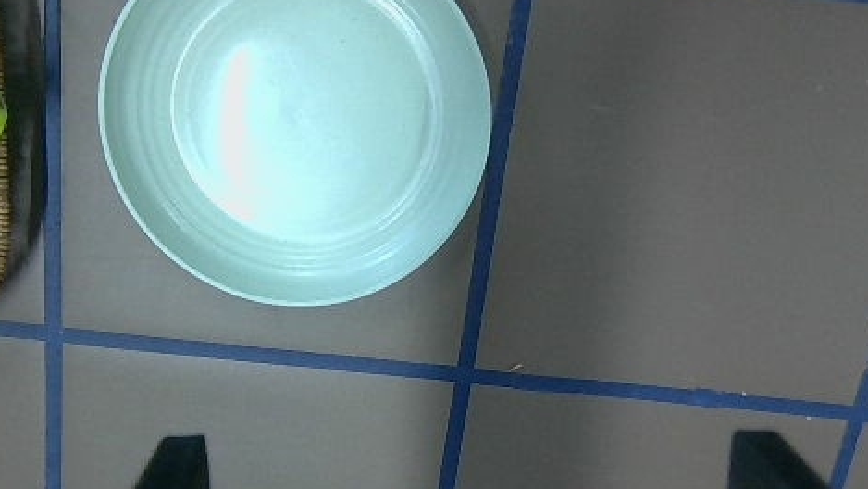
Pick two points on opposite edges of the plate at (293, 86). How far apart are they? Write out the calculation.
Actual size ≈ 19.5 cm
Opposite edges: (100, 109), (489, 109)
Apparent size = 489 − 100 = 389 px
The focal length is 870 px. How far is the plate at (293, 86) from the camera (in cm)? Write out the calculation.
Distance = focal length × actual size ÷ apparent size = 870 × 19.5 ÷ 389 = 43.6 cm
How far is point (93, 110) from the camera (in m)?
0.46
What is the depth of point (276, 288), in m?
0.47
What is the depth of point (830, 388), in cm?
51.1
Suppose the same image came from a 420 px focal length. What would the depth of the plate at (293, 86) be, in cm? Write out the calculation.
Distance = focal length × actual size ÷ apparent size = 420 × 19.5 ÷ 389 = 21.1 cm
